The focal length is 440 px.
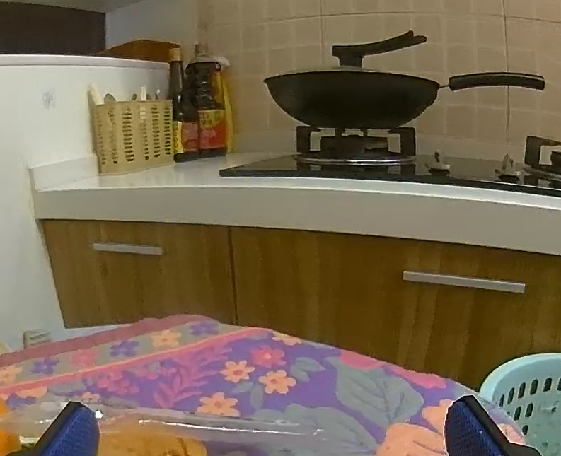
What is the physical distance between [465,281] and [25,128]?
0.728 metres

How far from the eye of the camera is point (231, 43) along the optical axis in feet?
3.630

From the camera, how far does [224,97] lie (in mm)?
1079

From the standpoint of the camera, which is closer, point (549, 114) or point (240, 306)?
point (240, 306)

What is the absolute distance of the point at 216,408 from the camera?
27.6 centimetres

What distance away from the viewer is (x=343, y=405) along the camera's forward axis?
0.273m

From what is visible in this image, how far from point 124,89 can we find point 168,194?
45.9cm

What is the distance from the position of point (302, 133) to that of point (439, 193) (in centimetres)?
41.5

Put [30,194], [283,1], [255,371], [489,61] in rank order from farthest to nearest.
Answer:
[283,1], [489,61], [30,194], [255,371]

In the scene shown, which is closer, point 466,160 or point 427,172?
point 427,172

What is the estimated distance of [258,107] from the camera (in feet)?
3.679

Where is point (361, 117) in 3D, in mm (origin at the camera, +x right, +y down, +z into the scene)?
(135, -187, 704)

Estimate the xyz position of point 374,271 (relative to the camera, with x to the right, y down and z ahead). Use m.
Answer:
(0.111, 0.049, 0.503)

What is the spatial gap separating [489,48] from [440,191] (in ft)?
2.089

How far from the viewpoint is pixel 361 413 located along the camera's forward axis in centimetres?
26.3

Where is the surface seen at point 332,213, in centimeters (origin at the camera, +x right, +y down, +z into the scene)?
(5.9, -1.6, 49.2)

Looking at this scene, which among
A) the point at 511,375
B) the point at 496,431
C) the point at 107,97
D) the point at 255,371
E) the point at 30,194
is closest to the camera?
the point at 496,431

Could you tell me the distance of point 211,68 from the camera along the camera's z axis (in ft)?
3.401

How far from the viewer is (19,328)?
2.175 ft

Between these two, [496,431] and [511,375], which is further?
[511,375]

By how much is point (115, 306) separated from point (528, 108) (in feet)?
3.162

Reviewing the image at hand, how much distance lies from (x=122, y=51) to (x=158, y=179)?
0.548 meters

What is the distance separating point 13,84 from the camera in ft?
2.055
